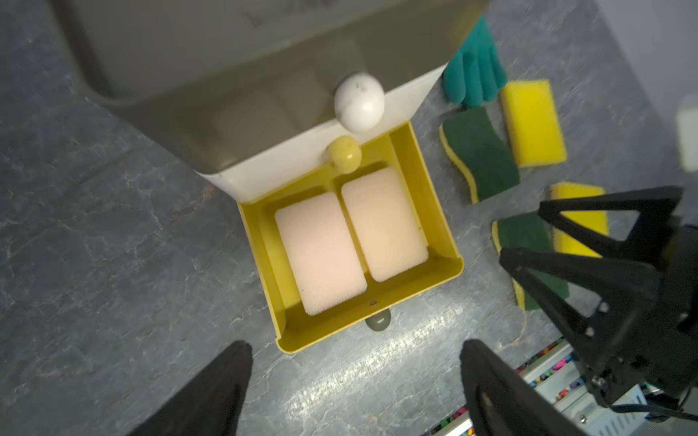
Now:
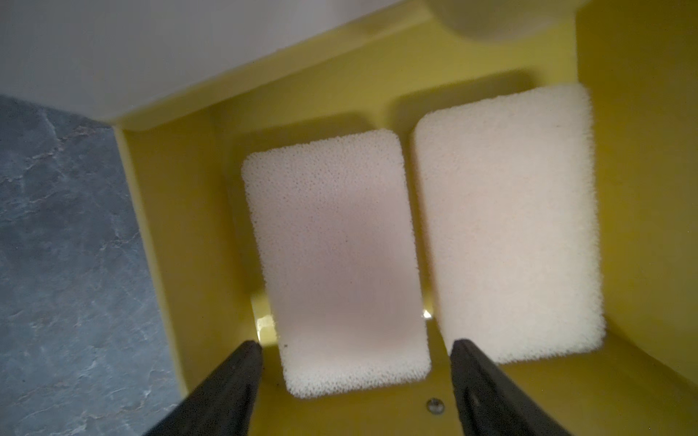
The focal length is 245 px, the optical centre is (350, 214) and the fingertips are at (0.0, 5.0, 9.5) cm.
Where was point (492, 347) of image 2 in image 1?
[389, 270]
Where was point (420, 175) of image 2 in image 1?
[346, 206]
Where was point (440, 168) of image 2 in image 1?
[353, 202]
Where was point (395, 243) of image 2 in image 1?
[342, 235]
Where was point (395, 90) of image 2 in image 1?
[332, 175]
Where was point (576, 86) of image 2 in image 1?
[397, 165]
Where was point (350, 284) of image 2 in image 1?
[327, 255]
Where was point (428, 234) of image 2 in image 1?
[354, 229]
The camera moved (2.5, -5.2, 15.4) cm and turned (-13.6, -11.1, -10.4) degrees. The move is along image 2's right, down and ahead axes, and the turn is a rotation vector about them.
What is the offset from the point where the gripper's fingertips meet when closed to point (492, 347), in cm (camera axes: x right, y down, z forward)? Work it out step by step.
In image 1: (389, 270)
Lens distortion: small
Without the rotation = (389, 270) rotated by (13.6, 11.1, 10.4) degrees = (432, 223)
Shift in y = 223 - 347 = -124 px
Pixels from centre = 223 - 214 = 9 px
Depth = (focal length * move down - pixels from centre * move ahead) / shift = (245 * (-5.2) - 9 * 15.4) / (-124) = (-1274 - 138.6) / (-124) = -1412.6 / (-124) = 11.4 cm
Right of the camera: about 6.6 cm
Down from the camera: about 5.8 cm
Offset = (right, down, depth) - fingertips = (6.6, 5.8, 11.4) - (0.0, 5.0, 9.5) = (6.6, 0.8, 1.9) cm
Between the fingers? no
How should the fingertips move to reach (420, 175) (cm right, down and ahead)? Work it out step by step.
In image 1: (346, 206)
Lens distortion: small
Without the rotation = (346, 206) rotated by (13.6, 11.1, 10.4) degrees = (402, 150)
Shift in y = 150 - 175 = -25 px
Pixels from centre = 150 - 214 = -64 px
Depth = (focal length * move down - pixels from centre * move ahead) / shift = (245 * (-5.2) - (-64) * 15.4) / (-25) = (-1274 - (-985.6)) / (-25) = -288.4 / (-25) = 11.5 cm
Right of the camera = (x - centre x) * depth / focal length = (420 - 350) * 11.5 / 245 = 3.3 cm
Down from the camera = (y - centre y) * depth / focal length = (175 - 214) * 11.5 / 245 = -1.8 cm
Offset = (right, down, depth) - fingertips = (3.3, -1.8, 11.5) - (0.0, 5.0, 9.5) = (3.3, -6.8, 2.0) cm
Between the fingers? no
